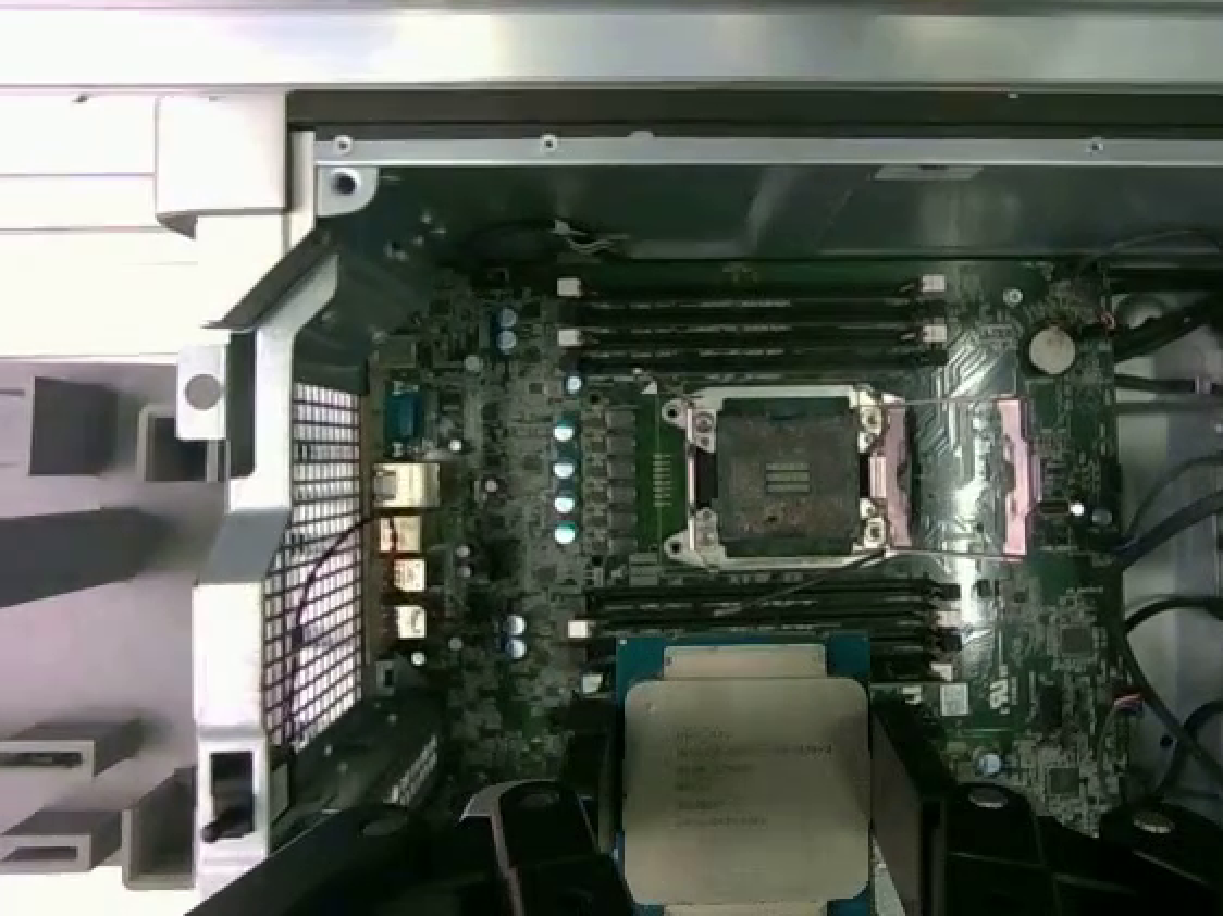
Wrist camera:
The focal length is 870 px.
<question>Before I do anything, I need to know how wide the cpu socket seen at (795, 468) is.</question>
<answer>Side to side, the width of the cpu socket seen at (795, 468) is about 89 millimeters.</answer>
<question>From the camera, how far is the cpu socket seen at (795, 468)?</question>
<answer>The z-distance from the camera to the cpu socket seen at (795, 468) is 358 millimeters.</answer>
